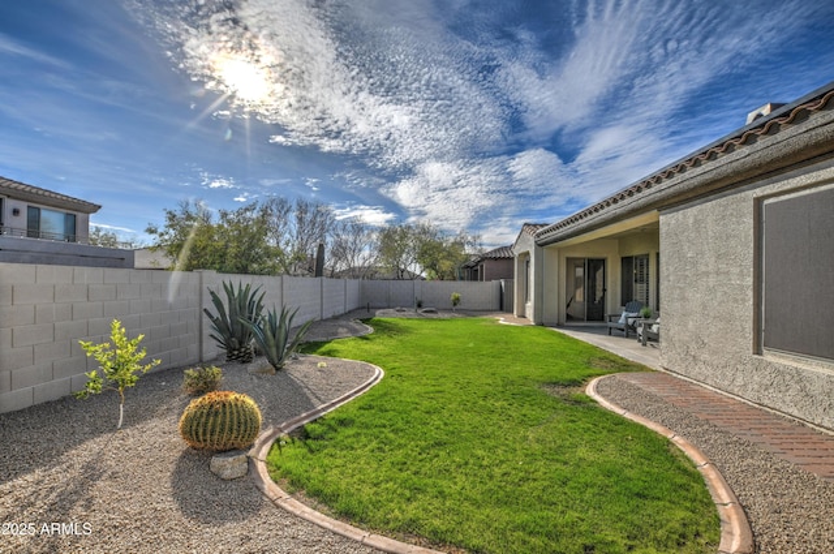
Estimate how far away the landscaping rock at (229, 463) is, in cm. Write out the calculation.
Opposite edges: (209, 465), (249, 466)
Physical size ~ 36.4 cm
Size in pixels = sqrt((249 - 209)**2 + (466 - 465)**2) = 40 px
Focal length ~ 360 px
Distance = focal length * physical size / size in pixels = 360 * 36.4 / 40 = 327.6 cm
